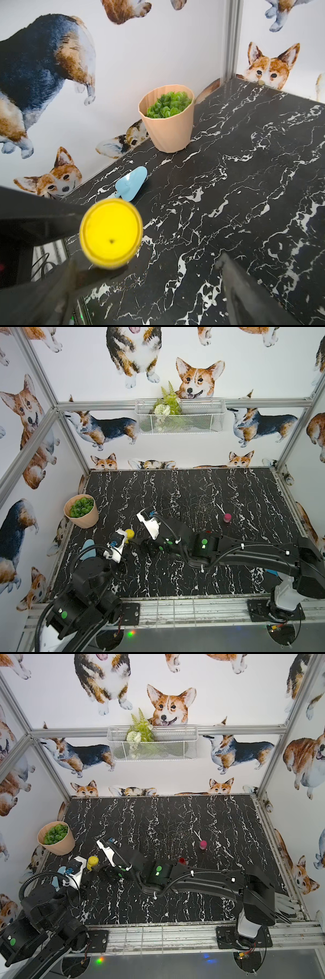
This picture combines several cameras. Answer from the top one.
Question: Which way is the lid near [111, 233], left or right of the gripper jaws?
Answer: left

Question: In this wrist-cam shot, is the blue trowel near [132, 183] on the left or the right side of the fingers?
Answer: left

Question: wrist view, fingers at the lid near [111, 233], up or down?
Answer: up

